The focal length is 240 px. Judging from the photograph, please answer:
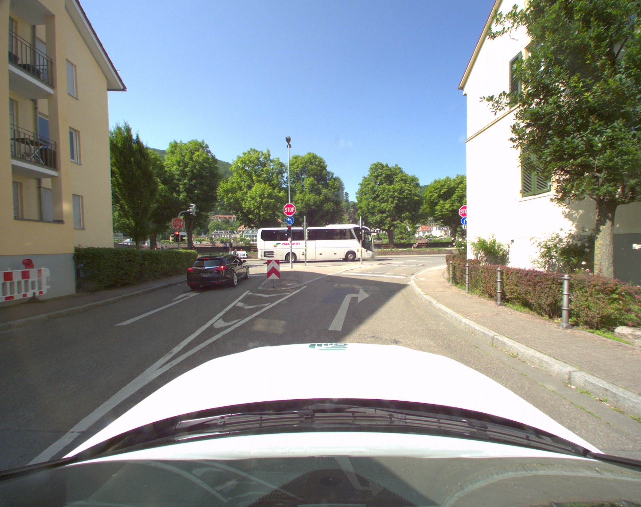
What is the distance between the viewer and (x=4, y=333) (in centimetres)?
516

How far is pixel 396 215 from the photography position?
129 ft

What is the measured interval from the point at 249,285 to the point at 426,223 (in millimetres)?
35707

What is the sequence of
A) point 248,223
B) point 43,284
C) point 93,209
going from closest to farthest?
1. point 43,284
2. point 93,209
3. point 248,223

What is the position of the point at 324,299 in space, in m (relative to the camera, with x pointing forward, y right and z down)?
(7.49, -0.03, 1.46)

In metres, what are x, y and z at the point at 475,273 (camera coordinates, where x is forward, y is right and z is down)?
(7.08, 4.43, 0.62)

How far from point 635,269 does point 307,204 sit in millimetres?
31313

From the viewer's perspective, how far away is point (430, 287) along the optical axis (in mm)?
8609

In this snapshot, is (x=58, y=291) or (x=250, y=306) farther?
(x=58, y=291)

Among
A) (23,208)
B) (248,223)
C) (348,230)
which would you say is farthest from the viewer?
(248,223)

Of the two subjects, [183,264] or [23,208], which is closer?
[23,208]

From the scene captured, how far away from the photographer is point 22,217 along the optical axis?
8301mm

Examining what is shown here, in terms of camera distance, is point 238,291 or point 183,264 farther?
point 183,264

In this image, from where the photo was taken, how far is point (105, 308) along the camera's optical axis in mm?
7415

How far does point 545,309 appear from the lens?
4.70 meters

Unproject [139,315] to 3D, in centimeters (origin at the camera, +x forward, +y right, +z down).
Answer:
(627, -485, 162)

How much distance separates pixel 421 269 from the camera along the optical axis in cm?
1694

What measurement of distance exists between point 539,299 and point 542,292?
0.15 meters

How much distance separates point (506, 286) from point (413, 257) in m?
24.6

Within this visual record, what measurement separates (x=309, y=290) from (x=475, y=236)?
7857 millimetres

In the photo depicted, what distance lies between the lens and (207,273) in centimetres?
962

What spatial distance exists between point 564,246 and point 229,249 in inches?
1465

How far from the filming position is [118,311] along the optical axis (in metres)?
6.85
